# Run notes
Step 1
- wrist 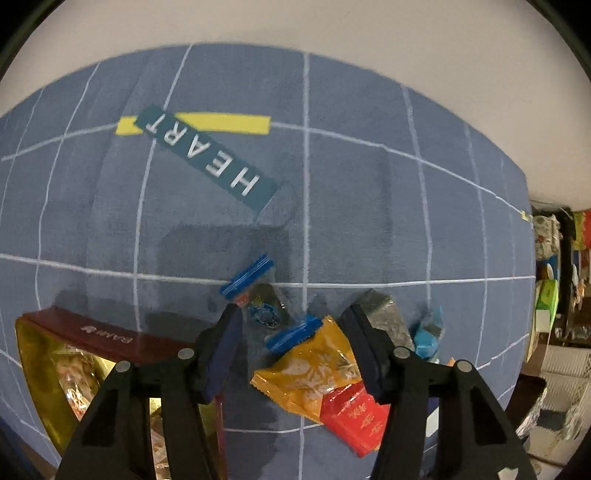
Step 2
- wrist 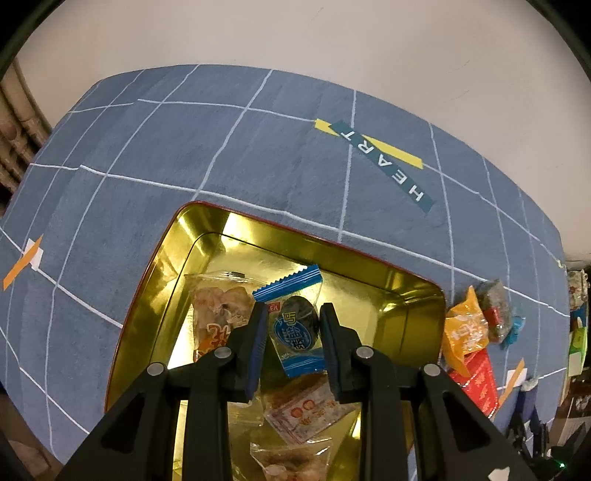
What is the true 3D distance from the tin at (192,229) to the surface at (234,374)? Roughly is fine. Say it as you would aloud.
ten centimetres
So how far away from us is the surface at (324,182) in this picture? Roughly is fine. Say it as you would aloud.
twenty centimetres
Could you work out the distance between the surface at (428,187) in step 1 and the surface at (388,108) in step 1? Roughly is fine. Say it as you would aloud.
ten centimetres
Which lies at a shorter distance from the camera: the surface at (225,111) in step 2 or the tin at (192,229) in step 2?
the tin at (192,229) in step 2
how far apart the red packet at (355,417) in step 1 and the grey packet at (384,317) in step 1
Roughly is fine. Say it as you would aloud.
ten centimetres
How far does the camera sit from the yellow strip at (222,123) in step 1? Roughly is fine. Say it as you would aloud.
sixteen centimetres
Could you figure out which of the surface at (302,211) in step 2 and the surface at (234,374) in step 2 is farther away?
the surface at (302,211) in step 2
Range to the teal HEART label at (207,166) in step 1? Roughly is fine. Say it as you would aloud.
fifteen centimetres
